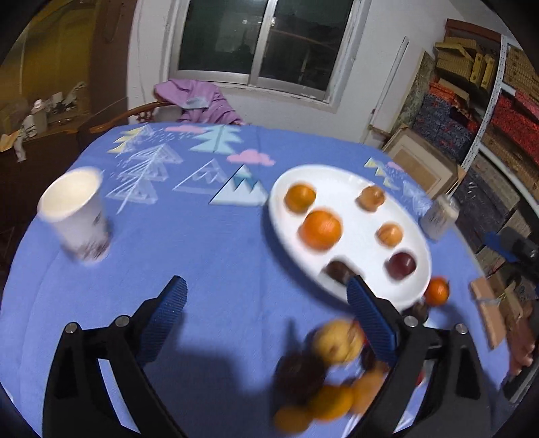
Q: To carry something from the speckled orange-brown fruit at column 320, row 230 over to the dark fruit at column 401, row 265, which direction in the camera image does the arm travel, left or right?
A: right
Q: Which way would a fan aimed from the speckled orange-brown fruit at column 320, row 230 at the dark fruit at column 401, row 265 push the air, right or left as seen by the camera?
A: right
